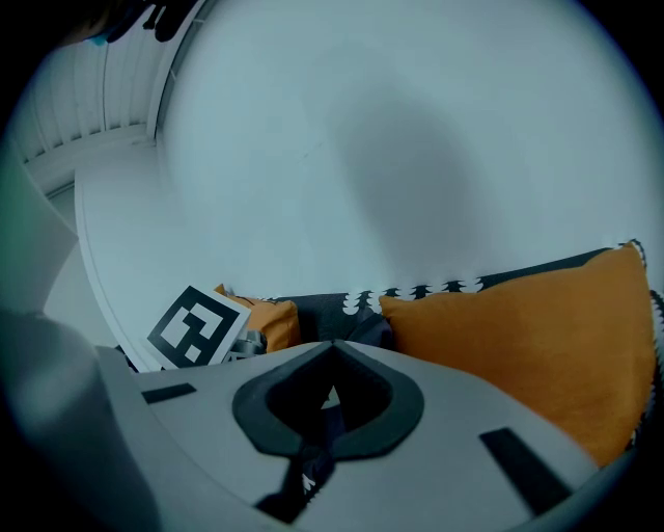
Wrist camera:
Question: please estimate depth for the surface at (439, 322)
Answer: 171 mm

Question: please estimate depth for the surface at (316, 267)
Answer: 454 mm

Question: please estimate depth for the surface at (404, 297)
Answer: 307 mm

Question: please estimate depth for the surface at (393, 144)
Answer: 241 mm

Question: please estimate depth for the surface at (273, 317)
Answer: 352 mm

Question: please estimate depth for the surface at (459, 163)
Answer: 199 mm

